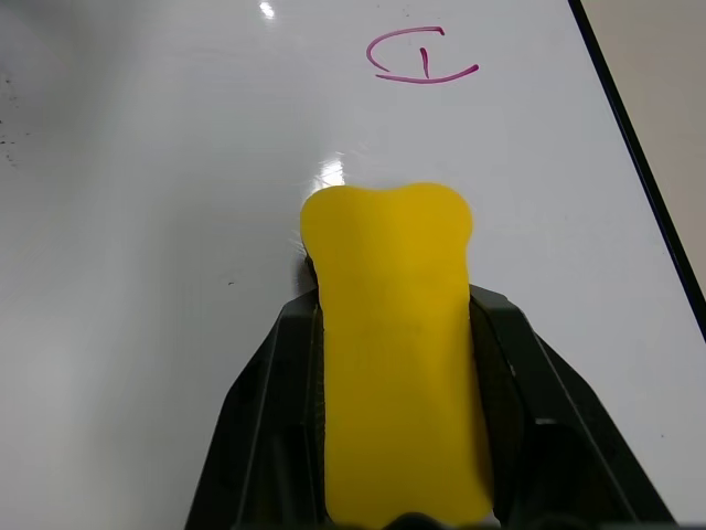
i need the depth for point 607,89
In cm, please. about 14.9 cm
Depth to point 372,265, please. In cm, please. about 8.9 cm
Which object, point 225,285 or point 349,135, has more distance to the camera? point 349,135
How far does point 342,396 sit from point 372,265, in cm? about 2.7 cm
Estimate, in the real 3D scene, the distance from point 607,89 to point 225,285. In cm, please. about 14.3 cm
